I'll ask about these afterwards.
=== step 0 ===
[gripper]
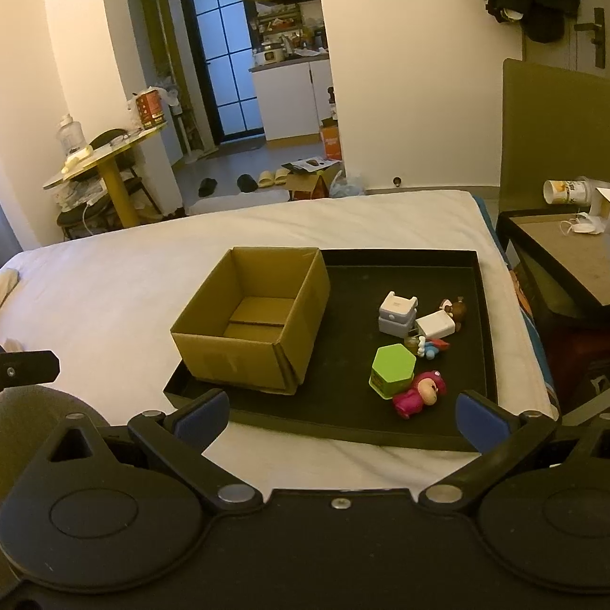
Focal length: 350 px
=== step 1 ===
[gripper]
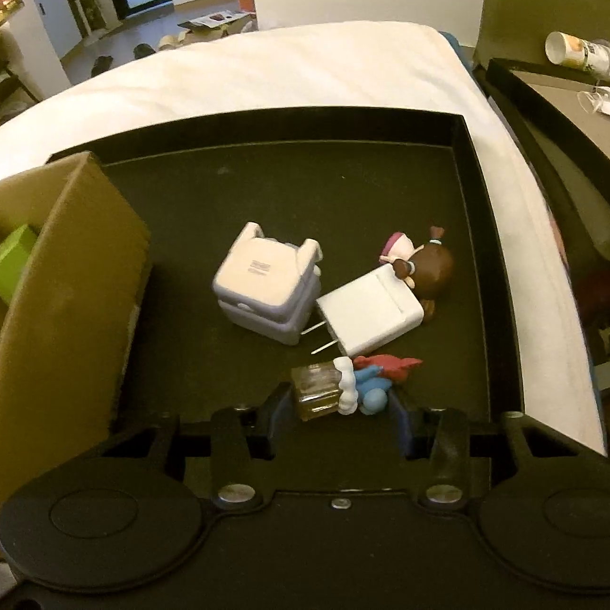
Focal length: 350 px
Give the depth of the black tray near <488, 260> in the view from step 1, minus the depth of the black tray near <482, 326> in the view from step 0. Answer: -26.6 cm
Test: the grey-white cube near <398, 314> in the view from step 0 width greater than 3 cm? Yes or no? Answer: yes
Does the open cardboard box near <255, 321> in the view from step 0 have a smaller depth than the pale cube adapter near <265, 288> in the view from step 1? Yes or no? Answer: no
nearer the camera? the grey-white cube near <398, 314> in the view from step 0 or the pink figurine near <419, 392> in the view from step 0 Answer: the pink figurine
